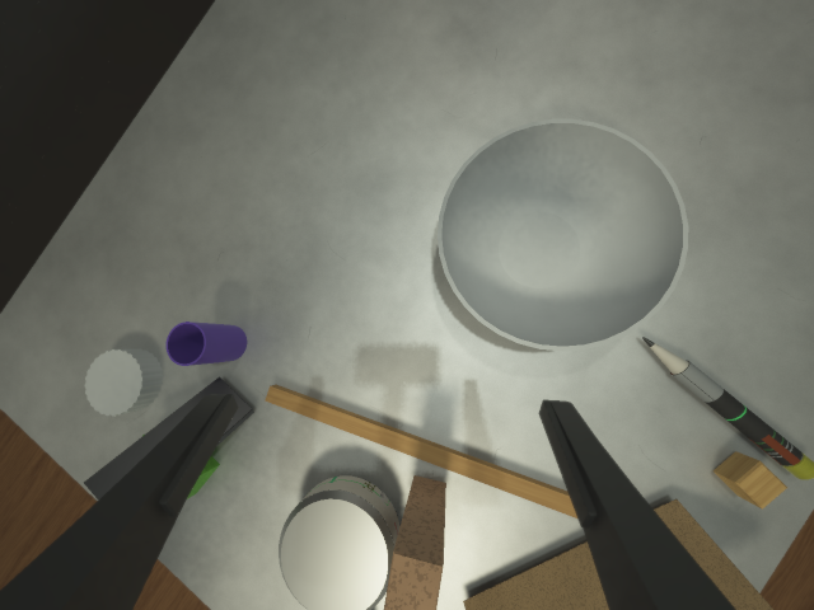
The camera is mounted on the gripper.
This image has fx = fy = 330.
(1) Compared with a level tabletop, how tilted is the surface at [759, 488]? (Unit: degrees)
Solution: 0 degrees
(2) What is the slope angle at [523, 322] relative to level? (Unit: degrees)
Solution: 48 degrees
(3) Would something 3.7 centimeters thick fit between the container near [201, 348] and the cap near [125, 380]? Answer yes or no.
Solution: yes
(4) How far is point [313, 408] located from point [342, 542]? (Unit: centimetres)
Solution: 9.4 centimeters
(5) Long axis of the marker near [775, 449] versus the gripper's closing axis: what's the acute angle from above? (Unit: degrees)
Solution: 42 degrees
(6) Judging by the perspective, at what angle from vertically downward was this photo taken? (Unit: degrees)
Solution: 9 degrees
